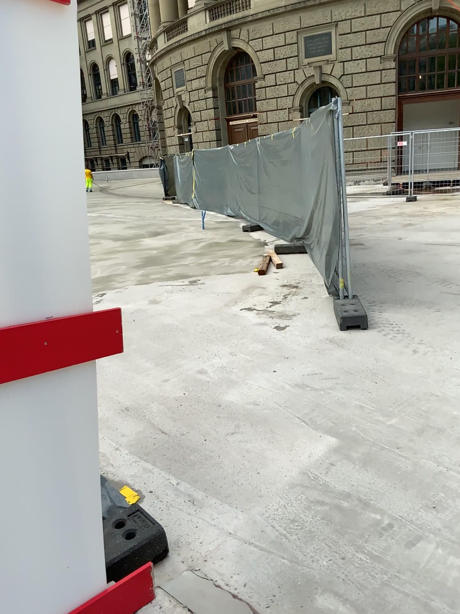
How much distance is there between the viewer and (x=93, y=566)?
5.59 feet

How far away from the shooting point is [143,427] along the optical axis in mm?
3180

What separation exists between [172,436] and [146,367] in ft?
3.70

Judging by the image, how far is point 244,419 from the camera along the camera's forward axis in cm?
319

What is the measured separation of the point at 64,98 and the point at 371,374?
2925 mm

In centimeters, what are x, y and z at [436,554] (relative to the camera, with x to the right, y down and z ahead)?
(82, 99, 204)

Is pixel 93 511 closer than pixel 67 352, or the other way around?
pixel 67 352

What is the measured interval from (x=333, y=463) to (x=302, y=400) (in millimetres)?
736

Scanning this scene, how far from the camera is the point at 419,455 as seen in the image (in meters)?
2.68

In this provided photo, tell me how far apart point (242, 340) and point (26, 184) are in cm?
329

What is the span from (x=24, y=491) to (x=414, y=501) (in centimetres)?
172

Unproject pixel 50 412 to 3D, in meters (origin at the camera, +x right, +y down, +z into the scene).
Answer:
(-0.53, 0.31, 1.50)

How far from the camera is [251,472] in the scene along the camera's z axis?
8.67ft

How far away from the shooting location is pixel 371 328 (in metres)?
4.55

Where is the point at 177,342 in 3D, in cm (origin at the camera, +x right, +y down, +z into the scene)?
(-48, 34, 453)

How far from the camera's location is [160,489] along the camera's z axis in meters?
2.56

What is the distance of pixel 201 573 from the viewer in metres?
2.02

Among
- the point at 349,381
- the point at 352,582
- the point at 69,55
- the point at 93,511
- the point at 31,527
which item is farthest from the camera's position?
the point at 349,381

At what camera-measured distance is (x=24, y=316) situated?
1.39 meters

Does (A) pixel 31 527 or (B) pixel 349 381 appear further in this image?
(B) pixel 349 381

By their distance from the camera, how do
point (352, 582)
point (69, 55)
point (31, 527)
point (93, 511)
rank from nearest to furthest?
point (69, 55) → point (31, 527) → point (93, 511) → point (352, 582)

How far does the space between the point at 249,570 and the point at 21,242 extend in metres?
1.52
